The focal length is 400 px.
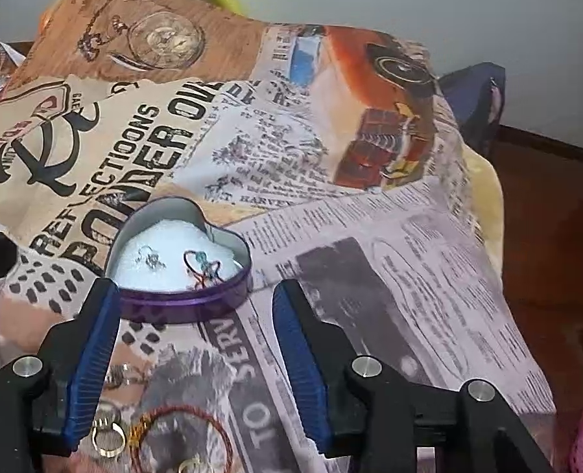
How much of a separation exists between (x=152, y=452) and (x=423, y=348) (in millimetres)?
185

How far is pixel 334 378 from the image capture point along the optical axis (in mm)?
82

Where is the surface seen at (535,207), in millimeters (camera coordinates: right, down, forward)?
(1028, -82, 1435)

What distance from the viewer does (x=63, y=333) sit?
8.3cm

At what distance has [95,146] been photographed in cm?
35.6

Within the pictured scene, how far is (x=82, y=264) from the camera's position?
0.269 meters

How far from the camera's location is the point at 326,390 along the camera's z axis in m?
0.079

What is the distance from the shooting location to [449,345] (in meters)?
0.269

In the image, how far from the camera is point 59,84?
0.499 meters

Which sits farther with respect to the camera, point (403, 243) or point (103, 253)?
point (403, 243)

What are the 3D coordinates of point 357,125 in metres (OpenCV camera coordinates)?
(0.094, -0.147, 0.530)

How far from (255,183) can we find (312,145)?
95 mm

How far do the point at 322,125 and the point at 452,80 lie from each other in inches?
44.26

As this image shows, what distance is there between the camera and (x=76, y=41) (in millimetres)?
538

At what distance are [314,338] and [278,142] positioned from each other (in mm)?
340

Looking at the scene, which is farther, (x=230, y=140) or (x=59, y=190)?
(x=230, y=140)

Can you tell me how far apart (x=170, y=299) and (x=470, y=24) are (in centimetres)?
157.3

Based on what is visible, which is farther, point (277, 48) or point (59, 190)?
point (277, 48)

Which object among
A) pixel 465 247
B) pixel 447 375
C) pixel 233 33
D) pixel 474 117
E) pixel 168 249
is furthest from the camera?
pixel 474 117

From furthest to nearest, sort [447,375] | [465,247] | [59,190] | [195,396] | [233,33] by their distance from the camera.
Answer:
[233,33], [465,247], [59,190], [447,375], [195,396]

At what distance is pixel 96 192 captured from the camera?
1.045 ft

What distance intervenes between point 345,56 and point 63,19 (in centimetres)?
52.1

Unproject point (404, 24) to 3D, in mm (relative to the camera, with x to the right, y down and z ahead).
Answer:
(468, -763, 1325)
